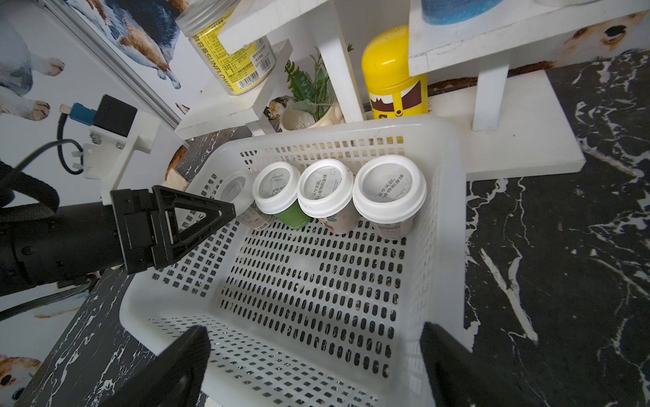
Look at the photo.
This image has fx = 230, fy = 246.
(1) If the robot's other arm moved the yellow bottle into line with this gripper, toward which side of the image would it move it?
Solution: left
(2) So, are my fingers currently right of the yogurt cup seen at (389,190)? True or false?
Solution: false
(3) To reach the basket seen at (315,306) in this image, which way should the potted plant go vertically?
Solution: down
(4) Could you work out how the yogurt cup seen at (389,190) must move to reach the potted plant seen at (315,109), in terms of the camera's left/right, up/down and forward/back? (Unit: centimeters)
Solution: left 8cm, up 11cm, forward 9cm
